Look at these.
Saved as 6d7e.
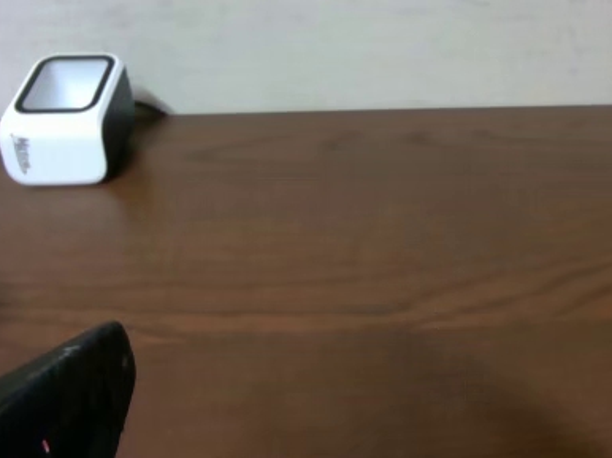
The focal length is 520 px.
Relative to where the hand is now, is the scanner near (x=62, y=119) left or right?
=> left
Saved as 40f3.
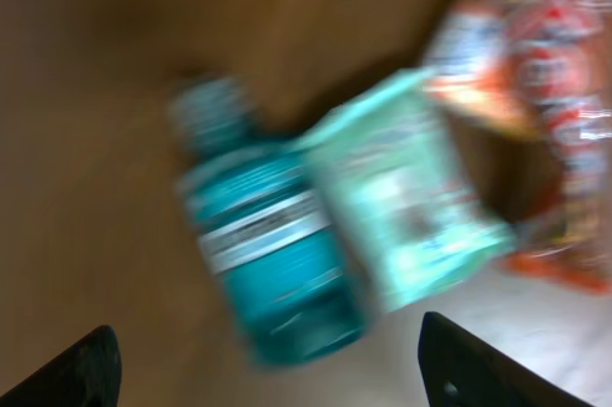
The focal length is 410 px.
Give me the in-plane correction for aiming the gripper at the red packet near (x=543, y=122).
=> 159 mm to the right; 21 mm up
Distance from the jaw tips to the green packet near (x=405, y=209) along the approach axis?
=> 132 mm
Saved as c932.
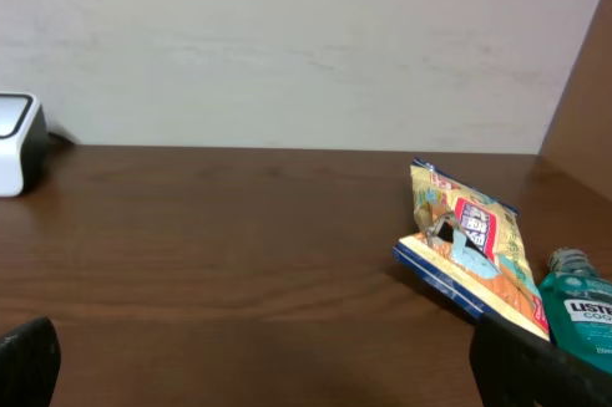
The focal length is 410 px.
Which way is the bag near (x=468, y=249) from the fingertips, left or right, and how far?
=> 161 mm to the right
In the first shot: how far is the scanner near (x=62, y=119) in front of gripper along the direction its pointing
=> 342 mm
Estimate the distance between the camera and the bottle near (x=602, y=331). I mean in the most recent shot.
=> 276 mm
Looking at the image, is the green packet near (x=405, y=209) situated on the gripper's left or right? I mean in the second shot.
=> right
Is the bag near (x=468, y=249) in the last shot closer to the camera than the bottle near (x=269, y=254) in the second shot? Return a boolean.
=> false
